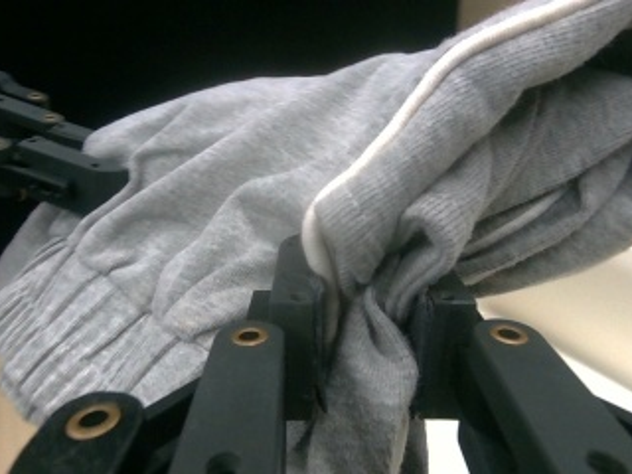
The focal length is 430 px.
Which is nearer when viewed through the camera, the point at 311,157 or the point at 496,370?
the point at 496,370

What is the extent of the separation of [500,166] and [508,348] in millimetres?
35

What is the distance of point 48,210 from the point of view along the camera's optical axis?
177mm

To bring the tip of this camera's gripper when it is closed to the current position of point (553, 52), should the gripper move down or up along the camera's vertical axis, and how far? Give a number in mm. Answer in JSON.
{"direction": "up", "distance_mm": 37}

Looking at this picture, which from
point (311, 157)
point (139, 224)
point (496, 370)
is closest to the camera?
point (496, 370)

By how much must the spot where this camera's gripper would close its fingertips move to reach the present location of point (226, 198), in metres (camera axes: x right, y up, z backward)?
(-0.034, 0.018, -0.012)

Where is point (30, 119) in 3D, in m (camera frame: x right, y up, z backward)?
(-0.117, 0.048, -0.174)

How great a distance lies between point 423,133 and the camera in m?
0.07

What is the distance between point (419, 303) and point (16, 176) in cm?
15.4

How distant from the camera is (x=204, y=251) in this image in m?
0.11

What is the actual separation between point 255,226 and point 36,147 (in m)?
0.11

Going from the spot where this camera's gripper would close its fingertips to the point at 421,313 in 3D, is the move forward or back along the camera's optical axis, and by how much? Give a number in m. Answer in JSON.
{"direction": "back", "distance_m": 0.036}

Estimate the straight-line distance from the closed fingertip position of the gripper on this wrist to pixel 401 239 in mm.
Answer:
34

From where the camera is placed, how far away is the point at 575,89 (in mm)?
86

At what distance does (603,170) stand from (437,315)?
0.05 meters

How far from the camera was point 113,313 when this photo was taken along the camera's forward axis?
124mm

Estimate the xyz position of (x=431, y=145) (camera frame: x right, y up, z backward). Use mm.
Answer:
(20, 16, -74)

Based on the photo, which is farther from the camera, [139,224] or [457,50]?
[139,224]

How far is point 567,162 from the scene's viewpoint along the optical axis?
0.08m

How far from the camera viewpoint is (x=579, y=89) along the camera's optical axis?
86 mm

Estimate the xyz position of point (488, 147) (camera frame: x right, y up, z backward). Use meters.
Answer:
(0.032, 0.017, -0.080)

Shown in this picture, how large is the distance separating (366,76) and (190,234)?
2.68 inches

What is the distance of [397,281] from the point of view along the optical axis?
8.1 cm

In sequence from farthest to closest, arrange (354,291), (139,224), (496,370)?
(139,224)
(354,291)
(496,370)

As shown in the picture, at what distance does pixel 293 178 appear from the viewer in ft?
0.34

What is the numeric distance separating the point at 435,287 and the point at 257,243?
45mm

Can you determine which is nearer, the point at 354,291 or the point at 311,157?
the point at 354,291
